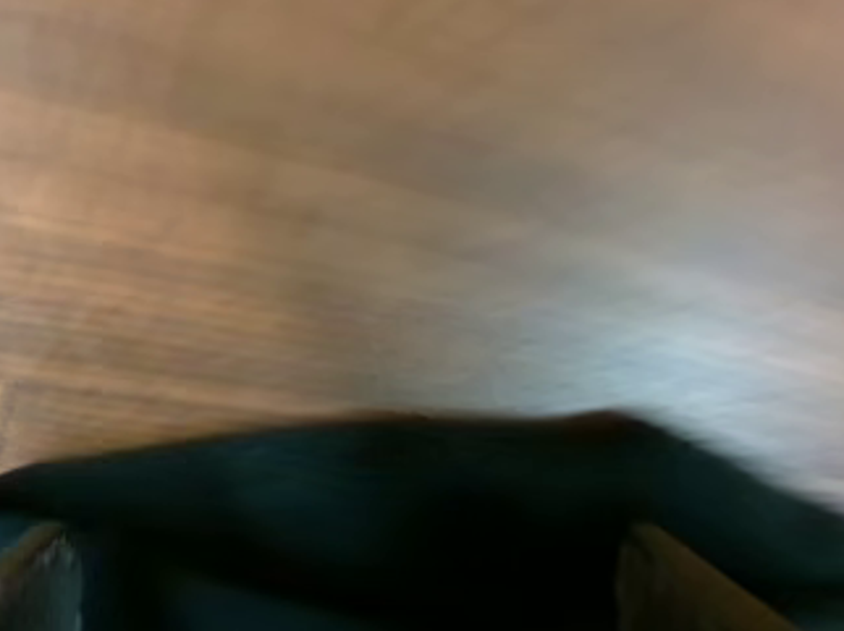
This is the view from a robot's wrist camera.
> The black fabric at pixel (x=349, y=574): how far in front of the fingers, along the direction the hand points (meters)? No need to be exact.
I'd say 0.05 m.
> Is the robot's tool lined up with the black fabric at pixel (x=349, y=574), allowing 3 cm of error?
Nope.
